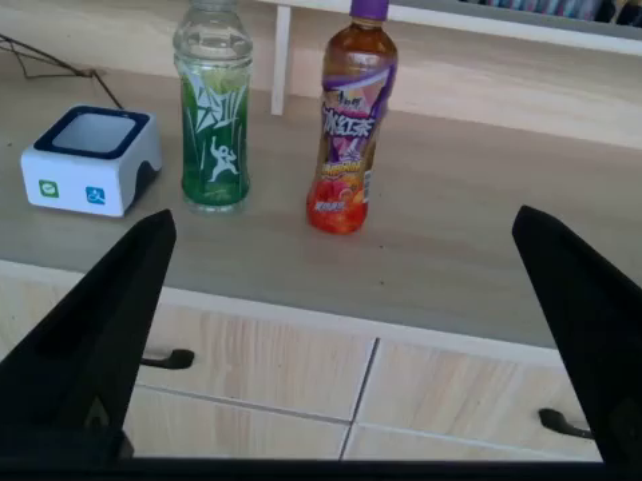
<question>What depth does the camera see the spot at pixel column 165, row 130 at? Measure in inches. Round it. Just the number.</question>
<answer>24</answer>
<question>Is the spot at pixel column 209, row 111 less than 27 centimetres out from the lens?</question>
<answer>No.</answer>
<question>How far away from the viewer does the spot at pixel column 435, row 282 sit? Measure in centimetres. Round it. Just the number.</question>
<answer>43</answer>
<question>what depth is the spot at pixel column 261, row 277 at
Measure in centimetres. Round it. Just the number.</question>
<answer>41</answer>
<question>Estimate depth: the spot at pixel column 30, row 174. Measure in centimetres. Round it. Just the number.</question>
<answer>40</answer>
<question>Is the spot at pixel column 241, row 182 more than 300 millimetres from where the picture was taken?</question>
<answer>Yes.</answer>
